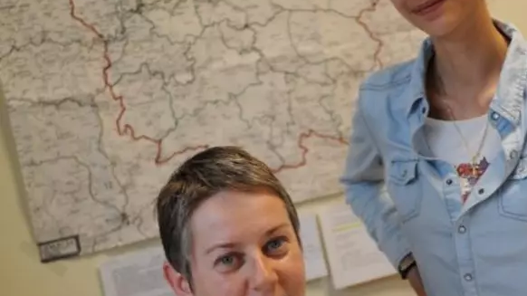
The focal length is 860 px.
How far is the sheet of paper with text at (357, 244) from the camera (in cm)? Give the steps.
Opposite edges: (341, 197), (365, 282)
Actual size ≈ 20.4 cm
Size in pixels = √((365 − 341)² + (282 − 197)²) = 88 px
Depth = focal length × actual size ÷ size in pixels = 860 × 20.4 ÷ 88 = 199.4 cm
